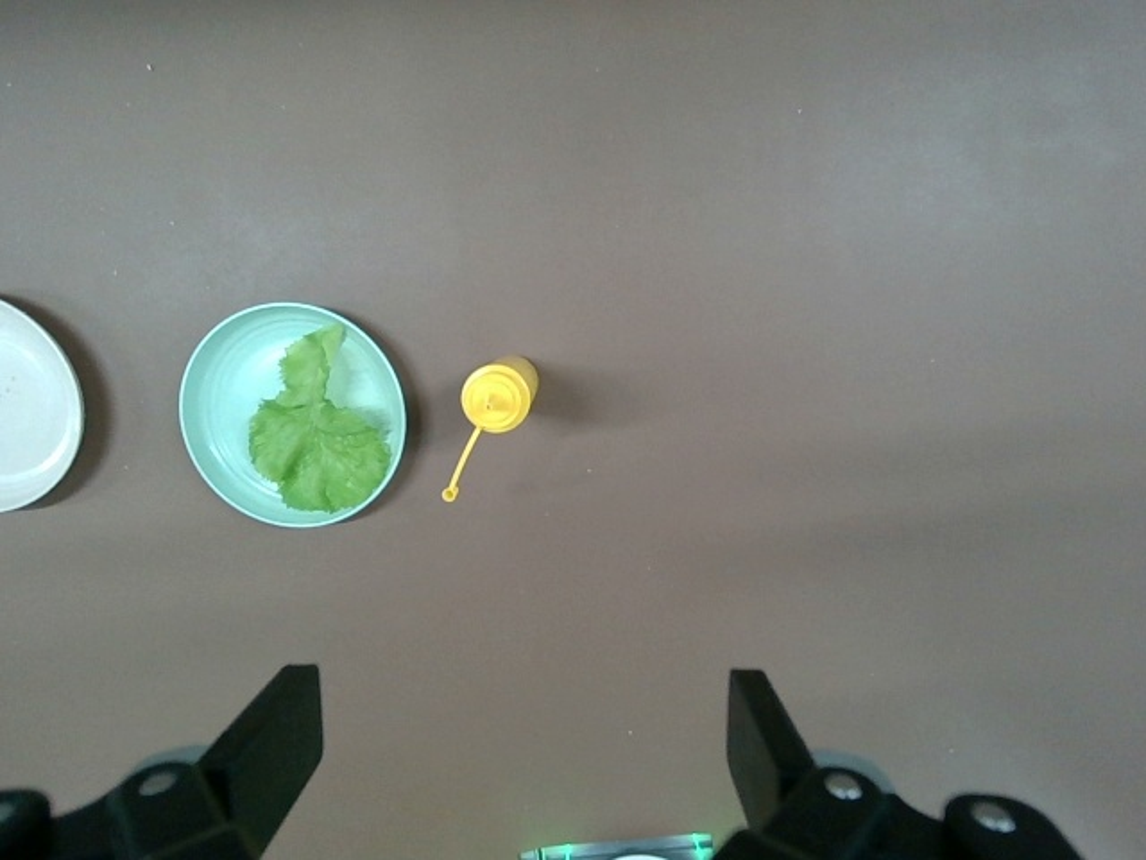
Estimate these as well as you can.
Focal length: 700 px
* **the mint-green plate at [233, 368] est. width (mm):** 199
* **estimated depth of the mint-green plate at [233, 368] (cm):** 61
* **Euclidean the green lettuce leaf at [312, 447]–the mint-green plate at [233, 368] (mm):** 98
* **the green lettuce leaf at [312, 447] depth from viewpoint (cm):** 62
